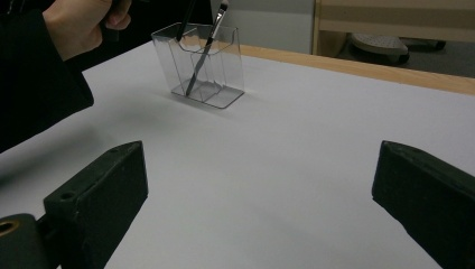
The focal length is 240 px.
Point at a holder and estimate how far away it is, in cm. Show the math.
Position in the image: (216, 90)
Edge pixels: (193, 24), (203, 102)
Apparent span = √((203 - 193)² + (102 - 24)²) = 79 px
Physical span ≈ 12.2 cm
Depth = focal length · physical span / apparent span = 240 · 12.2 / 79 = 37.1 cm
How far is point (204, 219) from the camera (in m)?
0.227
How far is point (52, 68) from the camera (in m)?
0.274
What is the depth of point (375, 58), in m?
1.729
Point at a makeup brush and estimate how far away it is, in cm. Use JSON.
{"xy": [215, 27], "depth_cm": 34.9}
